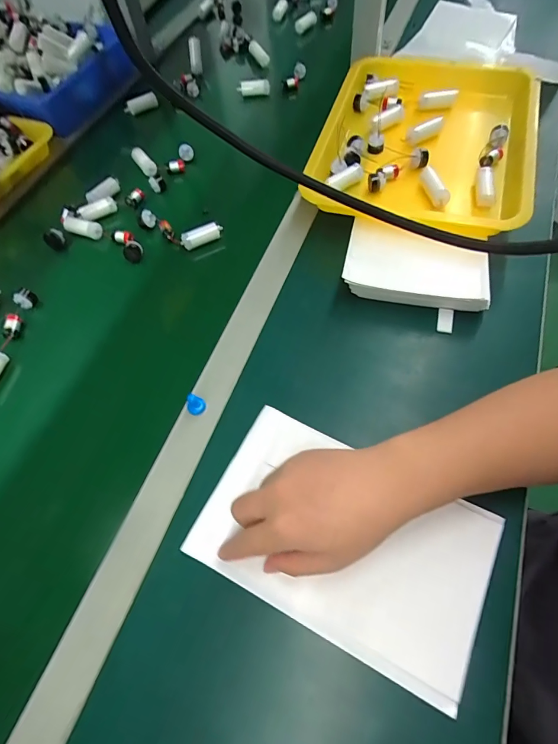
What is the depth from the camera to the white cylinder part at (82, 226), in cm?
54.2
